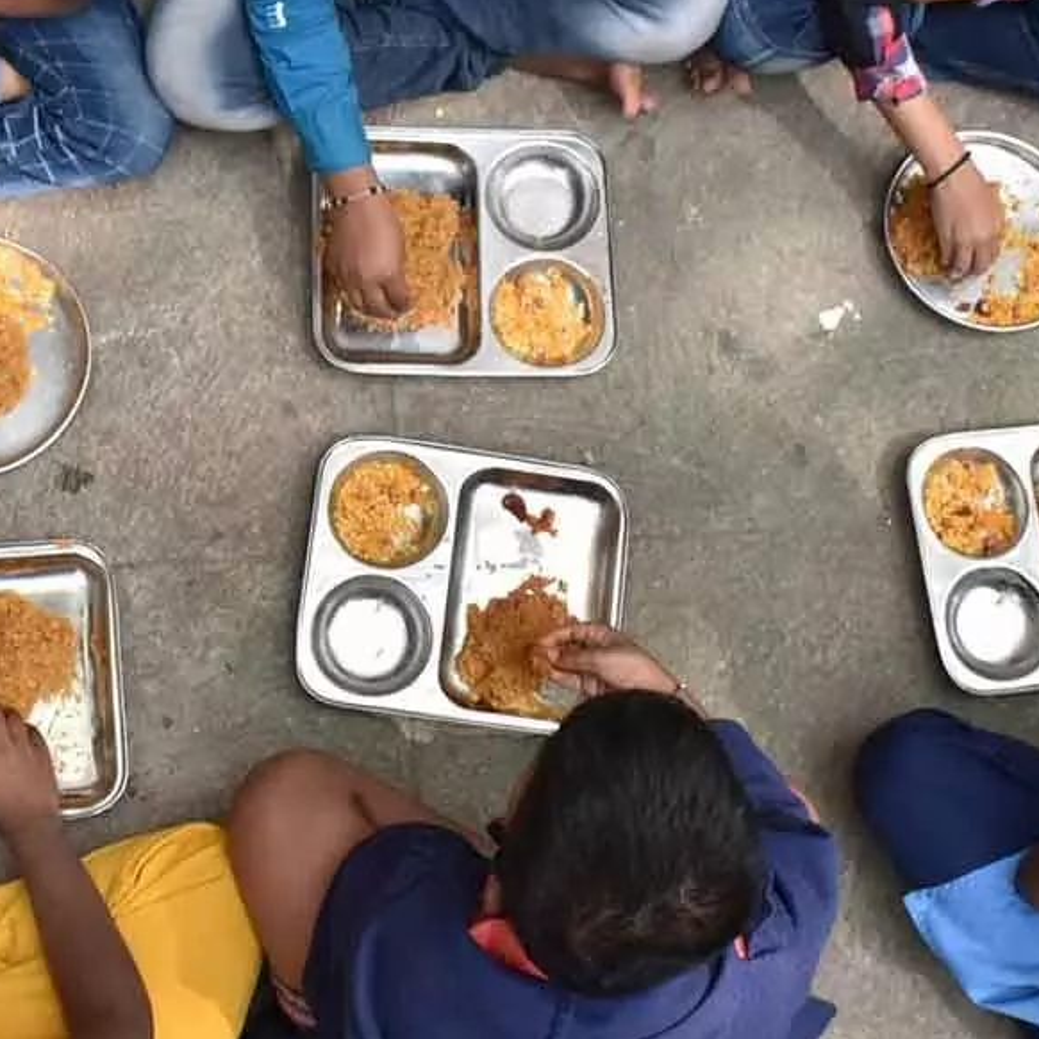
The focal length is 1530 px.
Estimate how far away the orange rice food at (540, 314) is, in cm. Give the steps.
Opposite edges: (489, 314), (604, 314)
Physical size: about 20.6 cm
Size in pixels = 604 - 489 = 115 px
Depth = focal length * physical size / size in pixels = 1530 * 20.6 / 115 = 274.1 cm
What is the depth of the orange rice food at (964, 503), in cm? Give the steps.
Opposite edges: (970, 450), (971, 558)
Physical size: about 19.5 cm
Size in pixels = sqrt((971 - 970)^2 + (558 - 450)^2) = 108 px
Depth = focal length * physical size / size in pixels = 1530 * 19.5 / 108 = 276.2 cm
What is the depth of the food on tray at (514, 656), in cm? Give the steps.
Opposite edges: (536, 576), (536, 719)
Physical size: about 24.1 cm
Size in pixels = 719 - 576 = 143 px
Depth = focal length * physical size / size in pixels = 1530 * 24.1 / 143 = 257.9 cm
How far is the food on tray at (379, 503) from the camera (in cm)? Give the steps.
Opposite edges: (328, 510), (445, 510)
Physical size: about 20.2 cm
Size in pixels = 445 - 328 = 117 px
Depth = focal length * physical size / size in pixels = 1530 * 20.2 / 117 = 264.2 cm
